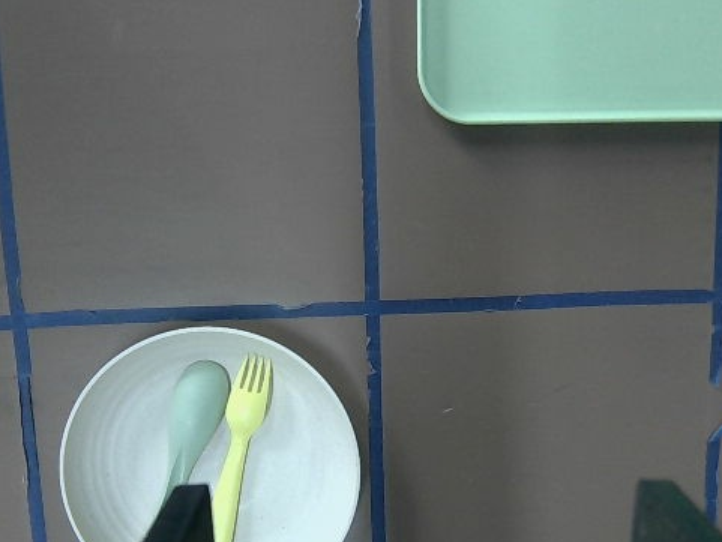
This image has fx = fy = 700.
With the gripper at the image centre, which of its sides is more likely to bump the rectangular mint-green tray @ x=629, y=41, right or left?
Right
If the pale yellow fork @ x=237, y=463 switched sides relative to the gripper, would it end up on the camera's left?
No
